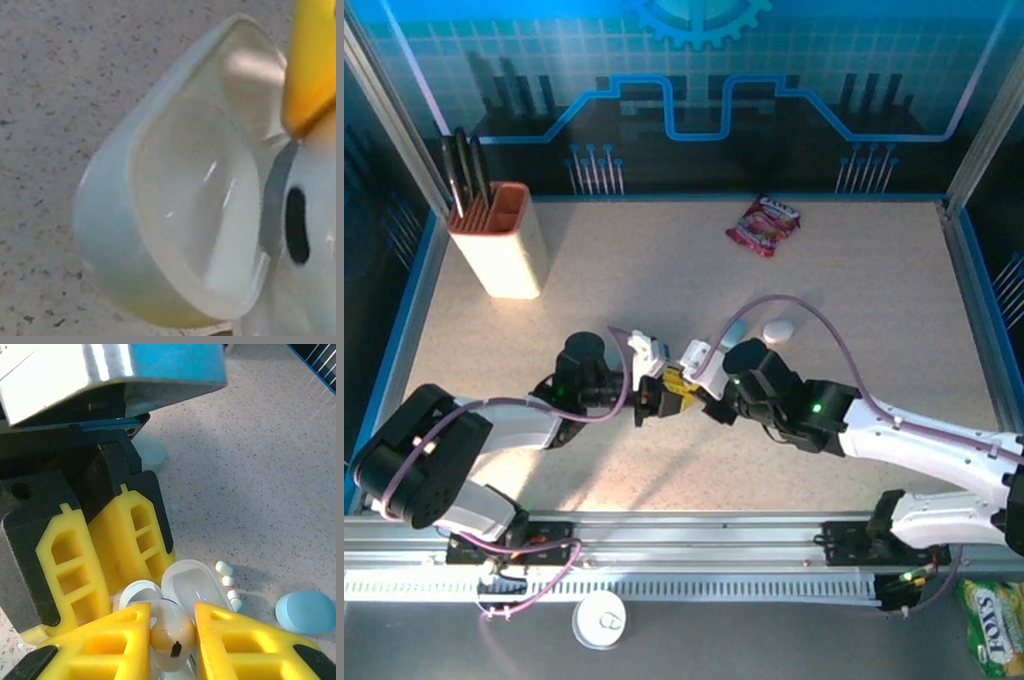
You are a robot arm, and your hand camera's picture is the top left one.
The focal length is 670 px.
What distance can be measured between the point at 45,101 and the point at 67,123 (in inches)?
0.68

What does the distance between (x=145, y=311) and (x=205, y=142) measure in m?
0.02

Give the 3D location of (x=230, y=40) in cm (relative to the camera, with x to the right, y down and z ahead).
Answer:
(0.9, -1.8, 9.2)

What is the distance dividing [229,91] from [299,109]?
24 mm

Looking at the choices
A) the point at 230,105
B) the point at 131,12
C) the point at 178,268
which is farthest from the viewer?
the point at 131,12

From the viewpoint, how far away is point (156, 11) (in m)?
0.40

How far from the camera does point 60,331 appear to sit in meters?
0.24

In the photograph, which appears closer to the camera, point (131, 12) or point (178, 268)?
point (178, 268)

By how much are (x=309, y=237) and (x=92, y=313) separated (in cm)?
19.4

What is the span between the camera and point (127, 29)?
1.253 feet

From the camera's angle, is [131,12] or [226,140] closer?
[226,140]

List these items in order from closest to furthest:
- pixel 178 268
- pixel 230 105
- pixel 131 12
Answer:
1. pixel 178 268
2. pixel 230 105
3. pixel 131 12

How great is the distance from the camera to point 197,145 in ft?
0.25

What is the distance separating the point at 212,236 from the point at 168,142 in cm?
1.1

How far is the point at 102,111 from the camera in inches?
12.94

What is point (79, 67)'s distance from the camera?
0.35 m

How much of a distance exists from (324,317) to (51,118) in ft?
0.87

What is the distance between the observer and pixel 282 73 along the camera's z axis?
10.0cm

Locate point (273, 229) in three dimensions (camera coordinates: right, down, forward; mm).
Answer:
(12, 7, 73)

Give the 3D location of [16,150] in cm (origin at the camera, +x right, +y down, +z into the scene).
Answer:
(-6.2, -0.8, 30.1)

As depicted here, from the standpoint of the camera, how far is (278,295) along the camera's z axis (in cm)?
6.7

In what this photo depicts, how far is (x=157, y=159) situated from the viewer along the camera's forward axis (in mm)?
68
